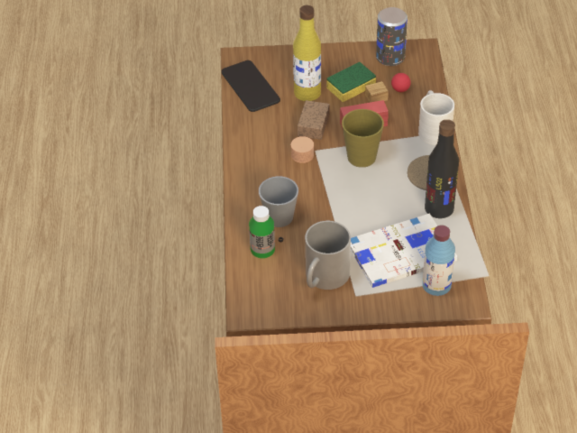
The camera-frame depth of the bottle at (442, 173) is 2.60 meters.
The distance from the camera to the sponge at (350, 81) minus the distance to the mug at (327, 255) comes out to 0.44 meters.
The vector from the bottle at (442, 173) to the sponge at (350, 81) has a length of 0.43 meters.
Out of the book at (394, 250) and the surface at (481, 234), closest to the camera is the book at (394, 250).
